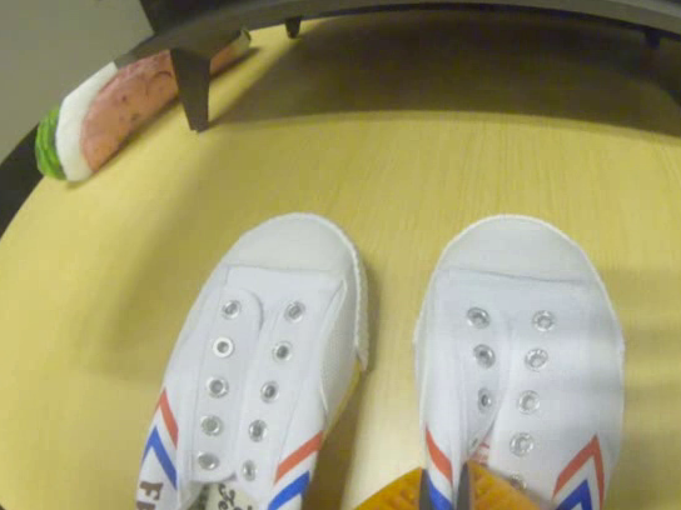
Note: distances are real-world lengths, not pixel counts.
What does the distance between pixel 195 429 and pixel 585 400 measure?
148 millimetres

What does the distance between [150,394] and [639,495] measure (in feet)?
0.83

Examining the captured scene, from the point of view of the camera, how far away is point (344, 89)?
341 mm

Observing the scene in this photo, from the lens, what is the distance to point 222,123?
1.155 feet

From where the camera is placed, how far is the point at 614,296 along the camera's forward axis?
0.16m

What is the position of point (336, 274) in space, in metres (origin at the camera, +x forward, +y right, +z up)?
(0.169, -0.002, -0.009)

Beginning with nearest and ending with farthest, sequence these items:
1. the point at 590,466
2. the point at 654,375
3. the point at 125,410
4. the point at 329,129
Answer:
the point at 590,466 < the point at 654,375 < the point at 125,410 < the point at 329,129

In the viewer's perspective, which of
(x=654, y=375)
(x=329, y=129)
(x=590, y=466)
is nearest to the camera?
(x=590, y=466)

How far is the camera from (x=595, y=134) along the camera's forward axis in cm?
24.2

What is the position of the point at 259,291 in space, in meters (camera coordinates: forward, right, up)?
(0.169, -0.035, -0.017)

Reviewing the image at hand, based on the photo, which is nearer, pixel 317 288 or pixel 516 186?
pixel 317 288

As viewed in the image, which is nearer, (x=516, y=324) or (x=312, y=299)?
(x=516, y=324)

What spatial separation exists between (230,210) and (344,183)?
0.08 metres

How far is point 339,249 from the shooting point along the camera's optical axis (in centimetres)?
17.7

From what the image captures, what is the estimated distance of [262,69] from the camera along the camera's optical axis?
0.42 meters

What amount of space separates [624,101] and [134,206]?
0.43 metres

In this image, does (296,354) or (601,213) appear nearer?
(296,354)

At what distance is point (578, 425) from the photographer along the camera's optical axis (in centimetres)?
10.9

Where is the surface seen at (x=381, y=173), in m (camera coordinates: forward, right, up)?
(0.254, 0.024, 0.060)

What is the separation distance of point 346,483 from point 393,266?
0.12 m

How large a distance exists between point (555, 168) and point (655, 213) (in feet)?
0.24

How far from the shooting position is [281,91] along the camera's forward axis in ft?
1.20

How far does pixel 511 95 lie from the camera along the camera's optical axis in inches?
11.37
